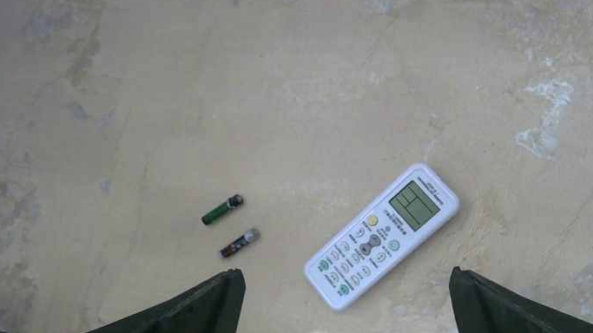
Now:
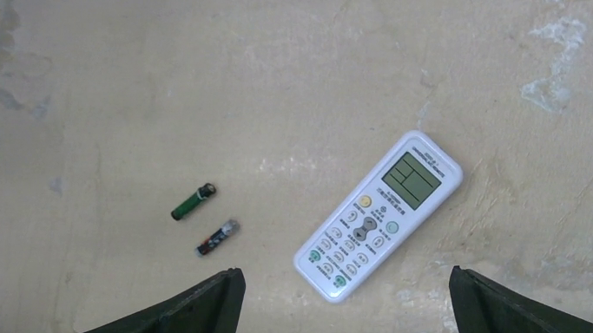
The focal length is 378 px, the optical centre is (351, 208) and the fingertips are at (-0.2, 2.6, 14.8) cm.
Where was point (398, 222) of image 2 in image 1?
[400, 241]
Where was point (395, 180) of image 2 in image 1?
[400, 204]
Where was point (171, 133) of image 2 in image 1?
[211, 149]
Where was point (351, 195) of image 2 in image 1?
[360, 214]
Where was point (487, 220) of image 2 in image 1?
[480, 248]
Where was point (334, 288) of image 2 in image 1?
[338, 296]
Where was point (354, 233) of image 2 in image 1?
[360, 248]
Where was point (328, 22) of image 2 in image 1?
[355, 67]
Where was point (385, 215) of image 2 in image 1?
[388, 234]
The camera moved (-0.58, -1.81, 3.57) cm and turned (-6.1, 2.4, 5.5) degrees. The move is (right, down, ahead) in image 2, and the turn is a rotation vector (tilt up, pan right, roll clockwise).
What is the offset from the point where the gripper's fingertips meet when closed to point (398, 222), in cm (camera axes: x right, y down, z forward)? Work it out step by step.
In image 1: (400, 241)
Lens distortion: small
Corrected for the turn = (400, 241) rotated by (6.1, -2.4, -5.5) degrees = (385, 197)
Parallax in y = 197 - 222 = -25 px
Pixels from centre = 197 - 208 = -11 px
Depth = (focal length · move down - pixels from centre · move ahead) / parallax = (378 · (-1.81) - (-11) · 3.57) / (-25) = (-684.18 - (-39.27)) / (-25) = -644.91 / (-25) = 25.8 cm
Right of the camera = (x - centre x) · depth / focal length = (398 - 351) · 25.8 / 378 = 3.2 cm
Down from the camera = (y - centre y) · depth / focal length = (222 - 208) · 25.8 / 378 = 1.0 cm
Offset = (right, down, depth) - fingertips = (3.2, 1.0, 25.8) - (-0.2, 2.6, 14.8) = (3.4, -1.6, 11.0) cm
Between the fingers? no
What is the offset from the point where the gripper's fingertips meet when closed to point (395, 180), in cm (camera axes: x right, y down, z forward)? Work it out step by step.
In image 1: (400, 204)
Lens distortion: small
Corrected for the turn = (400, 204) rotated by (6.1, -2.4, -5.5) degrees = (382, 160)
Parallax in y = 160 - 180 = -20 px
Pixels from centre = 160 - 208 = -48 px
Depth = (focal length · move down - pixels from centre · move ahead) / parallax = (378 · (-1.81) - (-48) · 3.57) / (-20) = (-684.18 - (-171.36)) / (-20) = -512.82 / (-20) = 25.6 cm
Right of the camera = (x - centre x) · depth / focal length = (395 - 351) · 25.6 / 378 = 3.0 cm
Down from the camera = (y - centre y) · depth / focal length = (180 - 208) · 25.6 / 378 = -1.9 cm
Offset = (right, down, depth) - fingertips = (3.0, -1.9, 25.6) - (-0.2, 2.6, 14.8) = (3.2, -4.5, 10.8) cm
Between the fingers? no
